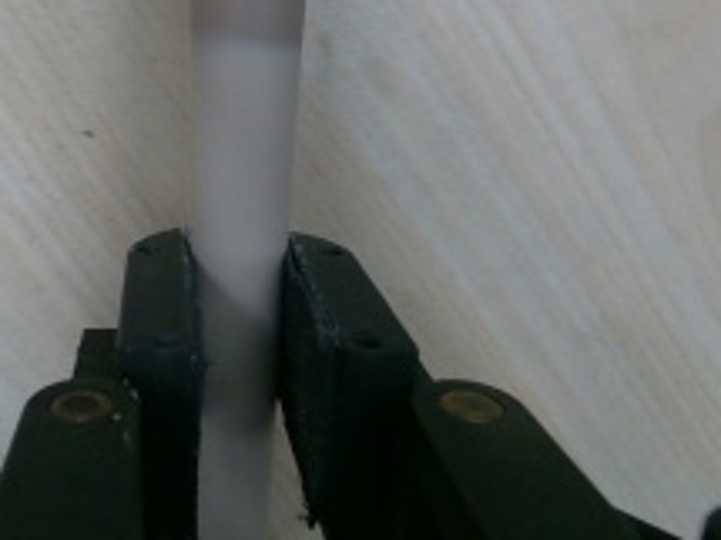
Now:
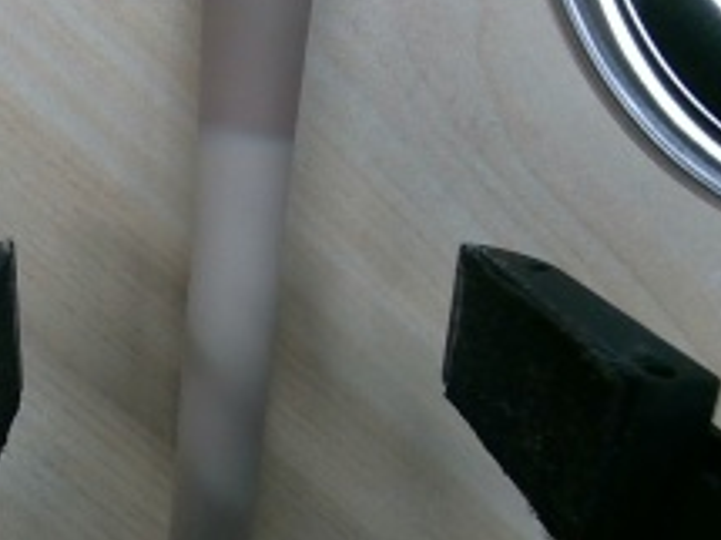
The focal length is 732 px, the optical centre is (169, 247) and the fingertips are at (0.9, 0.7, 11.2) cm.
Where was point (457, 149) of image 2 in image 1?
[715, 254]
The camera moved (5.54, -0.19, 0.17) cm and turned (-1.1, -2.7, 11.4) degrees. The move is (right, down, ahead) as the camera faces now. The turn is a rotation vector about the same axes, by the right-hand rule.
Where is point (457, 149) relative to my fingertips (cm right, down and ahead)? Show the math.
Match in image 1: (715, 254)
Lens distortion: small
With the camera's turn undone = (715, 254) rotated by (1.1, 2.7, -11.4) degrees = (760, 124)
Shift in x = 760 − 457 = 303 px
Pixels from centre = 760 − 169 = 591 px
Depth = (focal length × move right − pixels from centre × move ahead) ÷ shift = (732 × 5.54 − 591 × 0.17) ÷ 303 = (4055.28 − 100.47) ÷ 303 = 3954.81 ÷ 303 = 13.1 cm
Right of the camera = (x − centre x) × depth ÷ focal length = (457 − 169) × 13.1 ÷ 732 = 5.2 cm
Down from the camera = (y − centre y) × depth ÷ focal length = (149 − 247) × 13.1 ÷ 732 = -1.8 cm
From the fingertips = (right, down, depth) − fingertips = (5.2, -1.8, 13.1) − (0.9, 0.7, 11.2) = (4.3, -2.5, 1.9) cm
Between the fingers? no
